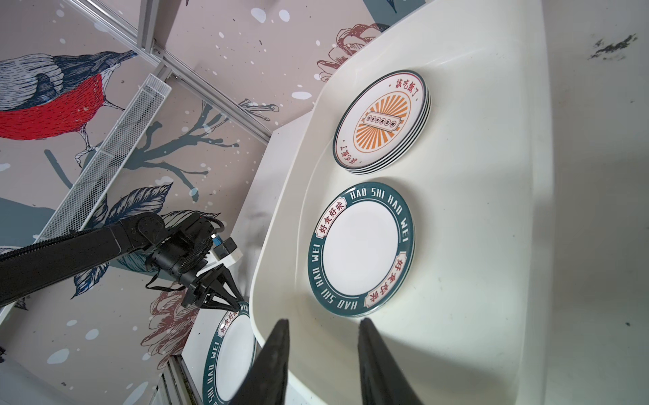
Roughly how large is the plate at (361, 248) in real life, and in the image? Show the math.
Actual size ≈ 17.7 cm
Edges: (335, 313), (387, 185)
Apparent size = sqrt((387 - 335)^2 + (313 - 185)^2) = 138 px
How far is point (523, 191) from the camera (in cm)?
22.6
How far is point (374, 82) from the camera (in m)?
0.428
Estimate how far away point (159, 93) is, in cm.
60.2
